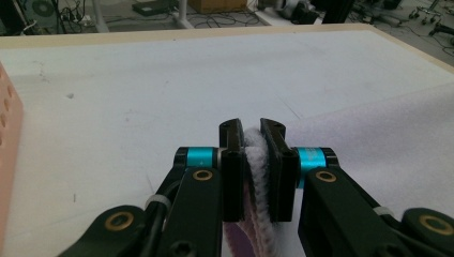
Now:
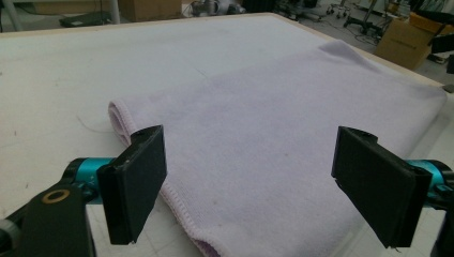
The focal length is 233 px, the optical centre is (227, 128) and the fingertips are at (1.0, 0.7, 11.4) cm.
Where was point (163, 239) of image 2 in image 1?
out of view
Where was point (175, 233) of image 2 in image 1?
out of view
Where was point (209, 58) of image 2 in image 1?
[303, 91]
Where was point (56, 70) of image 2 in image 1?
[128, 93]
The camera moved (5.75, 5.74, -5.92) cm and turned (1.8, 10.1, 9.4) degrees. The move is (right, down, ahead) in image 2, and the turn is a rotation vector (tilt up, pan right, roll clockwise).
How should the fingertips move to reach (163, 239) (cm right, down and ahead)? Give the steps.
Match in image 1: out of view, so can't triangulate
Depth by eye ≈ 13.6 cm
Right of the camera = (x - centre x) * depth / focal length = (163 - 227) * 13.6 / 233 = -3.7 cm
Down from the camera = (y - centre y) * depth / focal length = (239 - 128) * 13.6 / 233 = 6.5 cm
From the fingertips = (right, down, depth) - fingertips = (-3.7, 6.5, 13.6) - (1.0, 0.7, 11.4) = (-4.7, 5.8, 2.2) cm
Between the fingers? no
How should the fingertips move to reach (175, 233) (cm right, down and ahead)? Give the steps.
Match in image 1: out of view, so can't triangulate
Depth by eye ≈ 13.9 cm
Right of the camera = (x - centre x) * depth / focal length = (175 - 227) * 13.9 / 233 = -3.1 cm
Down from the camera = (y - centre y) * depth / focal length = (233 - 128) * 13.9 / 233 = 6.3 cm
From the fingertips = (right, down, depth) - fingertips = (-3.1, 6.3, 13.9) - (1.0, 0.7, 11.4) = (-4.1, 5.6, 2.5) cm
Between the fingers? no
